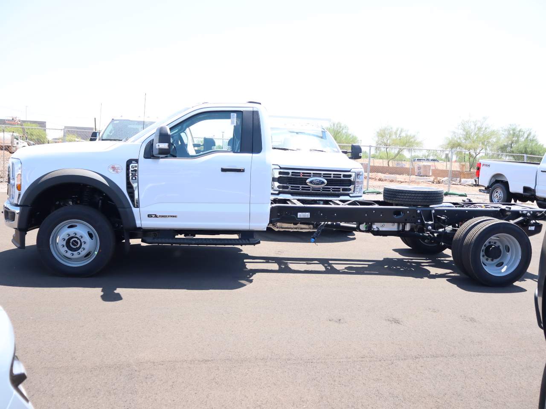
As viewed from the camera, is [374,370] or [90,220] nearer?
[374,370]

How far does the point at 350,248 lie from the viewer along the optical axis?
928cm

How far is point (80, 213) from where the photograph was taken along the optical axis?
6.35m

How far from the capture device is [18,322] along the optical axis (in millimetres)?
4750

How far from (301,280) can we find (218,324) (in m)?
2.06

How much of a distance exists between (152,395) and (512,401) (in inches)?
103

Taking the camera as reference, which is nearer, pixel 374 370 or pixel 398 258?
pixel 374 370

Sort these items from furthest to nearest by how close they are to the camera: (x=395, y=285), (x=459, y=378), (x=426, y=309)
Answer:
1. (x=395, y=285)
2. (x=426, y=309)
3. (x=459, y=378)

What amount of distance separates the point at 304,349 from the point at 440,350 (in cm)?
125

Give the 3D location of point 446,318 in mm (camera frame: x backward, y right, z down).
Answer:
(-5414, 1895, 1252)

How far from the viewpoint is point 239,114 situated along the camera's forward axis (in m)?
6.92

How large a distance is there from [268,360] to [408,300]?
2543mm

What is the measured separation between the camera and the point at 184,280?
6.53 meters

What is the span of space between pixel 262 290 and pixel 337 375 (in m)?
2.39

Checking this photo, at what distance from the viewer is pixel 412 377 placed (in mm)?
3949

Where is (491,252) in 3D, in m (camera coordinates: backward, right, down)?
(-6.90, 3.04, 0.66)

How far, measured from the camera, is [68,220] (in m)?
6.37

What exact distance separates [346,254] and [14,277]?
5.17 metres

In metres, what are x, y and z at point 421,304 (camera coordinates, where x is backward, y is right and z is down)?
(-5.89, 1.77, 1.19)

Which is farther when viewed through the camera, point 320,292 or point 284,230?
point 284,230

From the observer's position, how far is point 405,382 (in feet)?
12.6

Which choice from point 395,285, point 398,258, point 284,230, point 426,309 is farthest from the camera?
point 284,230

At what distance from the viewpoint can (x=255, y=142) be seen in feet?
22.4
